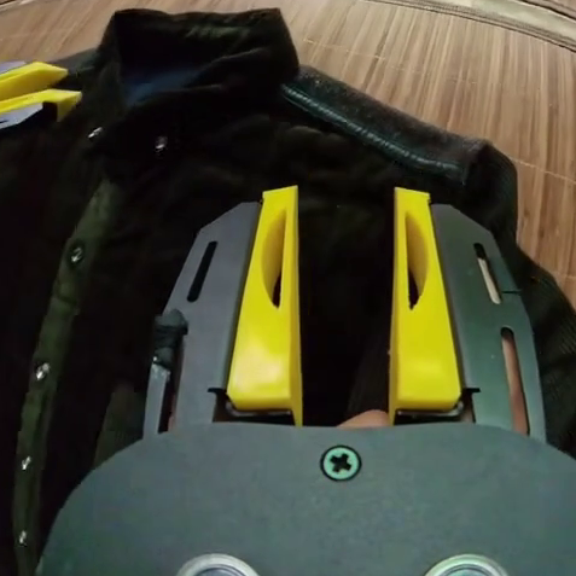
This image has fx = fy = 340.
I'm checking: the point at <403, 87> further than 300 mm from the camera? Nope.
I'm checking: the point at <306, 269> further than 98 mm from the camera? Yep.
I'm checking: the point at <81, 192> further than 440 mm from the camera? Nope.
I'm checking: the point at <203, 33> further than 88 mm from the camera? Yep.
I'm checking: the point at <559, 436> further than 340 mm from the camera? Nope.
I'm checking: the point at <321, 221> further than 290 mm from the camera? Nope.
